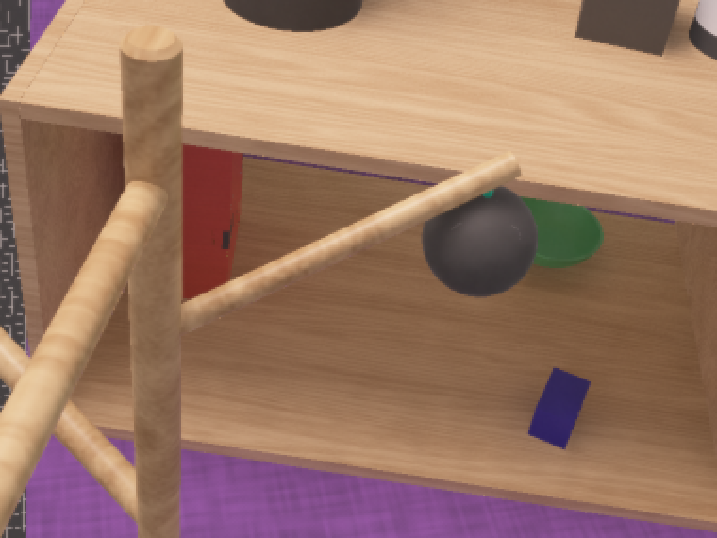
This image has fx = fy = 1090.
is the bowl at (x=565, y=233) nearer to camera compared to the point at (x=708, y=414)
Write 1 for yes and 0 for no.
0
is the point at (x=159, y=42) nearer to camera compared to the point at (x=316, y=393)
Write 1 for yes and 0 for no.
1
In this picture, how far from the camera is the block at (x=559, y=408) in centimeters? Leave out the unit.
74
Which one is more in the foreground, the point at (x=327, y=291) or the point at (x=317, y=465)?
point at (x=317, y=465)
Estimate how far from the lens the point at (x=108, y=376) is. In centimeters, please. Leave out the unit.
75
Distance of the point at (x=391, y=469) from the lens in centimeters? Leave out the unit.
72
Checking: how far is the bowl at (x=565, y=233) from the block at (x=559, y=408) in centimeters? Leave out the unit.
22
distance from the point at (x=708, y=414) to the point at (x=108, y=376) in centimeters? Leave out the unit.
42
